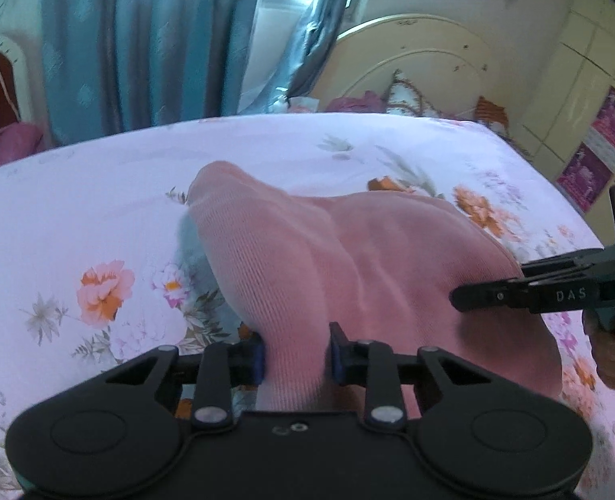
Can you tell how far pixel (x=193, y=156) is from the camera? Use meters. 0.336 m
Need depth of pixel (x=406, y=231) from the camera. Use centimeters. 21.3 cm
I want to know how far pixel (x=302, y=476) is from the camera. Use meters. 0.043 m
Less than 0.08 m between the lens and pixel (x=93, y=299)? no
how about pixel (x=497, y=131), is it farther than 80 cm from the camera yes
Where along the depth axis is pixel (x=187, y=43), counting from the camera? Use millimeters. 854 mm
